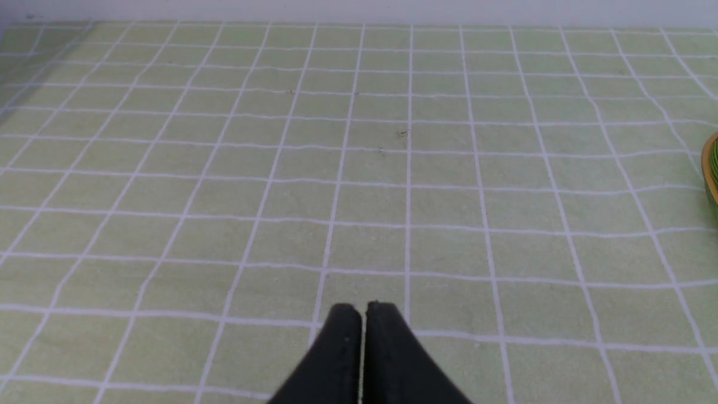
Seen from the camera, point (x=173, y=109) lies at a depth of 17.9 in.
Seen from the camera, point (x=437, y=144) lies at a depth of 16.1 in.
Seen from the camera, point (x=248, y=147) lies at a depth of 16.3 in.
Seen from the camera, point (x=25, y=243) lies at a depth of 13.3 in.
